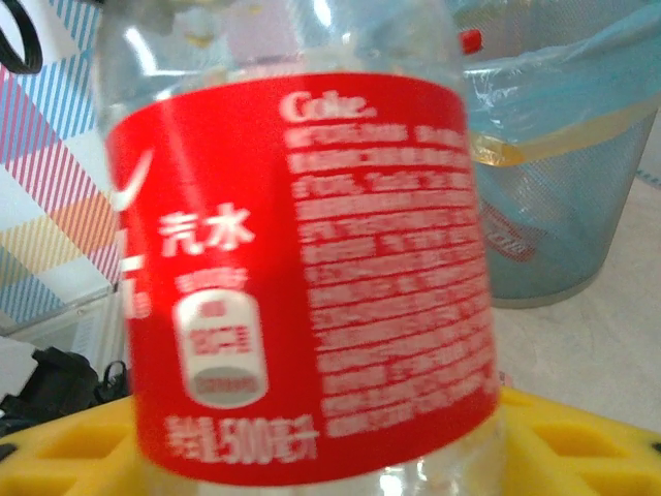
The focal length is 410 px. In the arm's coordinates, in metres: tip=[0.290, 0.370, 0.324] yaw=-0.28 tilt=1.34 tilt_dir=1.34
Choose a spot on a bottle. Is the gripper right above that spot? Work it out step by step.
Bottle: at (306, 284)
Spot straight below the gripper: (332, 402)
Gap right in the picture ≈ 0.010 m (measured parallel to the ground, though from here the point appears left of the landing spot)
Gap up in the picture ≈ -0.015 m (measured parallel to the ground, though from here the point appears above the landing spot)
Picture right, in the arm's axes = (cos(yaw), sin(yaw)) = (cos(-0.28), sin(-0.28)) = (0.961, -0.276)
Picture up, in the arm's axes = (-sin(yaw), cos(yaw)) = (0.276, 0.961)
Move = gap right × picture right + gap up × picture up = 0.010 × (0.961, -0.276) + (-0.015) × (0.276, 0.961) = (0.005, -0.017) m
Goal = tip + move = (0.290, 0.370) + (0.005, -0.017) = (0.295, 0.353) m
Distance to move = √(0.005² + (-0.017)²) = 0.018 m
Lined up (within 0.02 m)? 0.018 < 0.02, so yes
